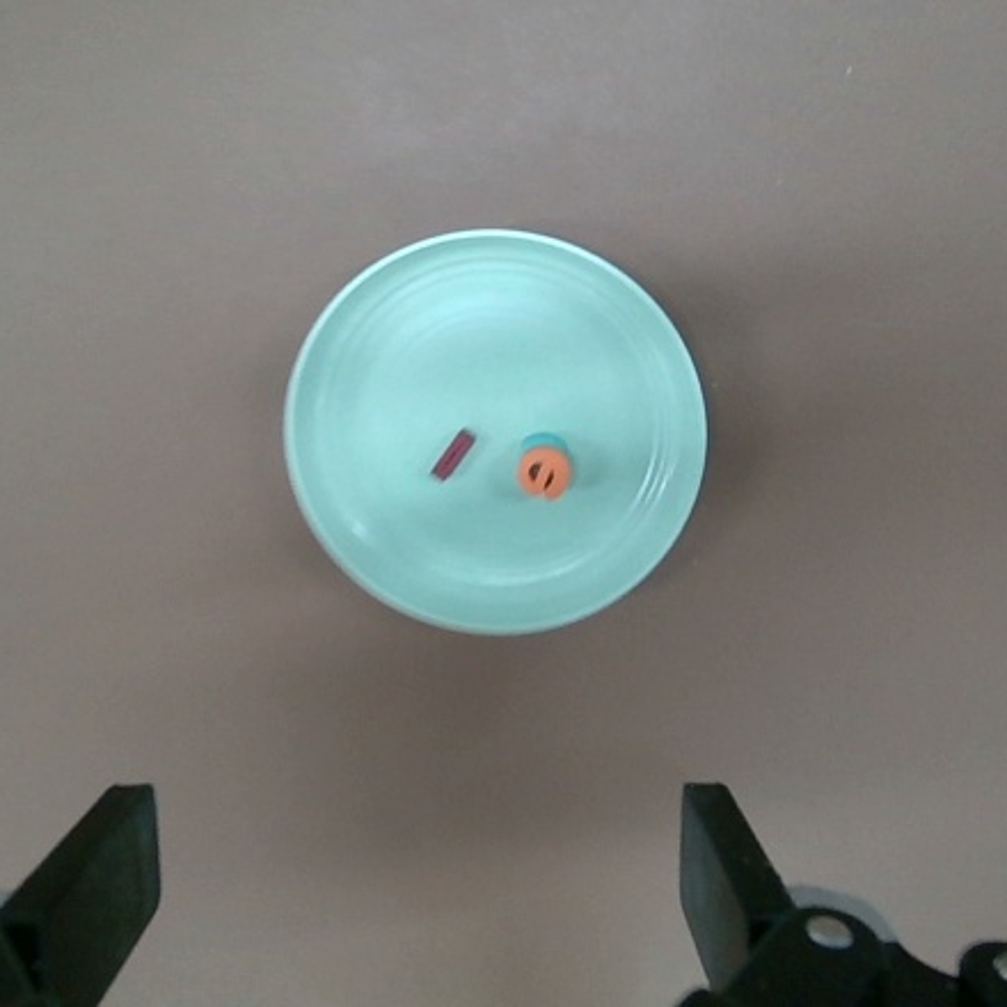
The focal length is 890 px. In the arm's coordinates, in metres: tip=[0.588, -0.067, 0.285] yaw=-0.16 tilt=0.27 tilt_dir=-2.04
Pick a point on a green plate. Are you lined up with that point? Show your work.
Green plate: at (392, 346)
Spot straight below the gripper: (504, 401)
Error right in the picture ≈ -0.053 m
Error up in the picture ≈ 0.027 m
Picture right, in the arm's axes = (cos(yaw), sin(yaw)) = (cos(-0.16), sin(-0.16)) = (0.987, -0.159)
Picture up, in the arm's axes = (-sin(yaw), cos(yaw)) = (0.159, 0.987)
Move = error right * picture right + error up * picture up = -0.053 * (0.987, -0.159) + 0.027 * (0.159, 0.987) = (-0.048, 0.035) m
Goal = tip + move = (0.588, -0.067) + (-0.048, 0.035) = (0.540, -0.032) m
Distance to move = sqrt((-0.048)^2 + 0.035^2) = 0.059 m
Lined up (within 0.02 m)? 0.059 >= 0.02, so no
